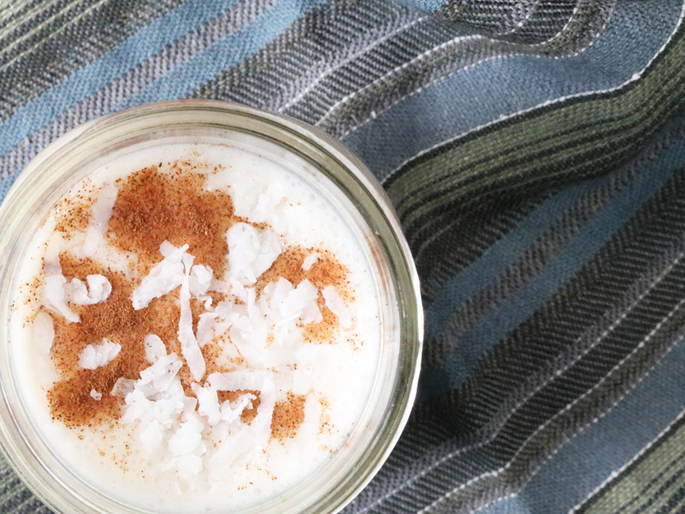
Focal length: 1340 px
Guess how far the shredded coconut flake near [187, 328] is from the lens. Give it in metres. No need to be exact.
About 0.21 m.

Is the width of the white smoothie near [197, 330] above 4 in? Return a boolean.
false

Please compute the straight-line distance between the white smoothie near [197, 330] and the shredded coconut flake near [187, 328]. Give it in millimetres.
2 mm or so.

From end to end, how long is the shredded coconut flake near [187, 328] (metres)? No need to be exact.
Probably 0.02 m.

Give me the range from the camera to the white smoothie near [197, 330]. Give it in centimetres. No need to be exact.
About 21 cm from the camera.

